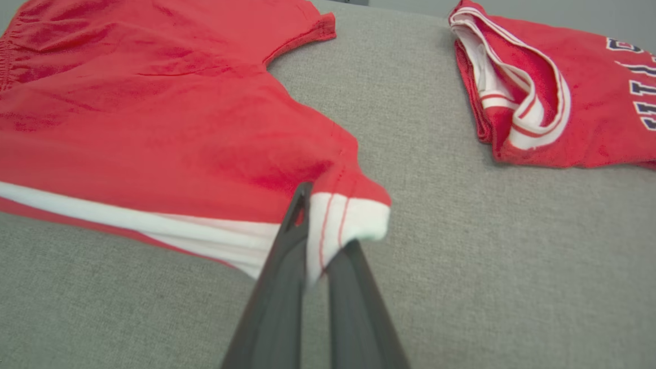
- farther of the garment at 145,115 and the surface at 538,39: The surface at 538,39
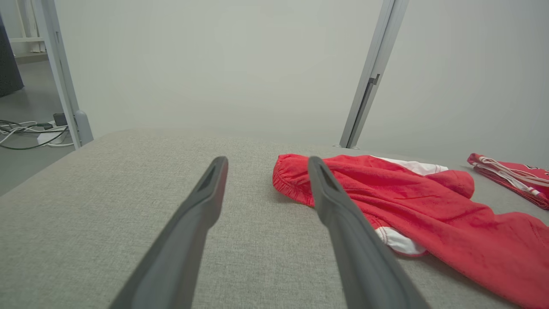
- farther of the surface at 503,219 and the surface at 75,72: The surface at 75,72
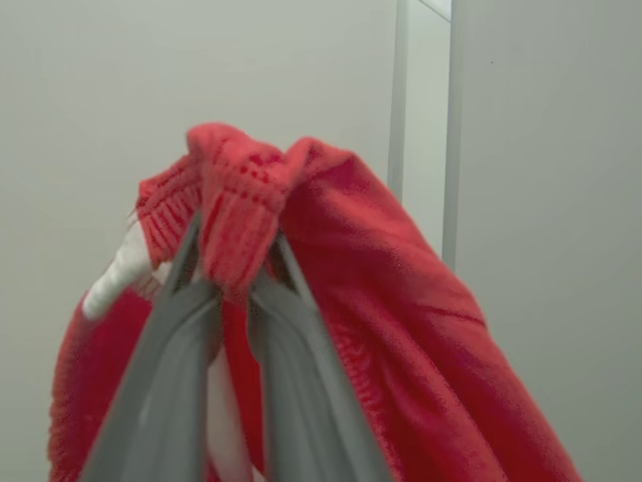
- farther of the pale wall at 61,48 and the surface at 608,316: The surface at 608,316
